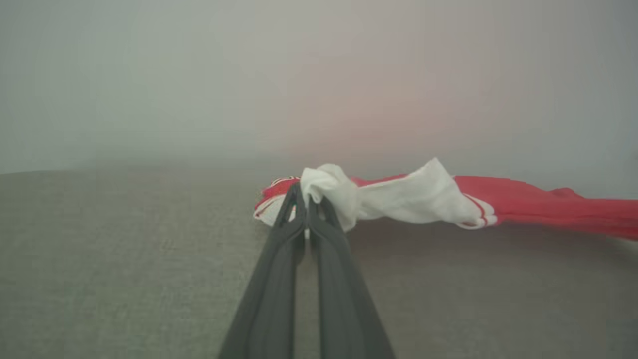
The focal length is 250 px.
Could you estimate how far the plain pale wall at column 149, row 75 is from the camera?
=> 0.371 m
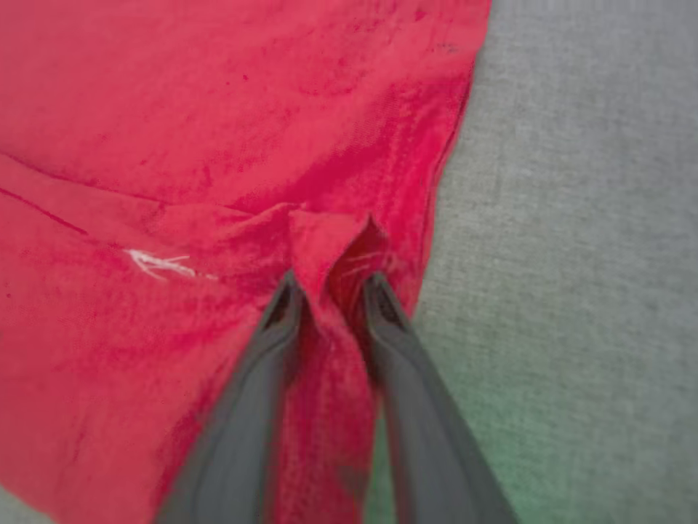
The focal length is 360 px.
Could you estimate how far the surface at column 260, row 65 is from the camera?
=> 0.122 m
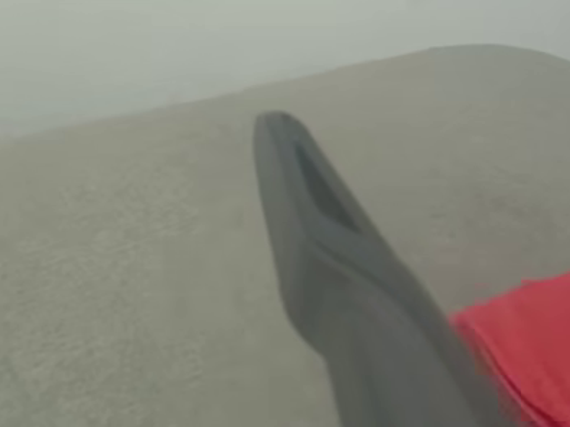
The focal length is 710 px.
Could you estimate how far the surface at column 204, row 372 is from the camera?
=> 0.309 m
